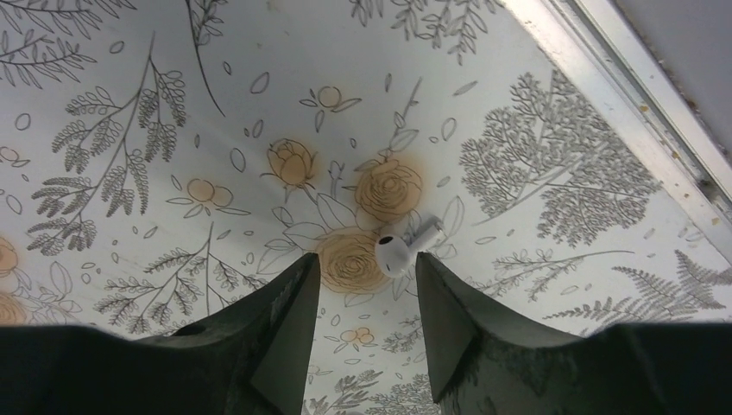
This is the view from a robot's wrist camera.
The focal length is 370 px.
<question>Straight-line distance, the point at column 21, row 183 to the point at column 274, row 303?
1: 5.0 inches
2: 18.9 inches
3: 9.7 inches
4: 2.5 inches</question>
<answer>1: 5.0 inches</answer>
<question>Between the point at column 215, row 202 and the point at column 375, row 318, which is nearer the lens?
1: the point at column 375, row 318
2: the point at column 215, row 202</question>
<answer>2: the point at column 215, row 202</answer>
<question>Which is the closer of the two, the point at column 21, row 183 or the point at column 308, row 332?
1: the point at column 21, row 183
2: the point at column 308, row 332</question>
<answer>2: the point at column 308, row 332</answer>
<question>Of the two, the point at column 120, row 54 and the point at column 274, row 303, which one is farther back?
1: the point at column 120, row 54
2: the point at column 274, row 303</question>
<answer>1: the point at column 120, row 54</answer>
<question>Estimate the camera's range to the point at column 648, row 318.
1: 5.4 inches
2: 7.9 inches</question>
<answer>2: 7.9 inches</answer>
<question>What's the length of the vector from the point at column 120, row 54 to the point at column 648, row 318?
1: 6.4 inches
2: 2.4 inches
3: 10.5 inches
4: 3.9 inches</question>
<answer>3: 10.5 inches</answer>
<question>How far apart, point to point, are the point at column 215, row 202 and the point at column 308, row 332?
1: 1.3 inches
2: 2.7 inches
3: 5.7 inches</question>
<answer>2: 2.7 inches</answer>
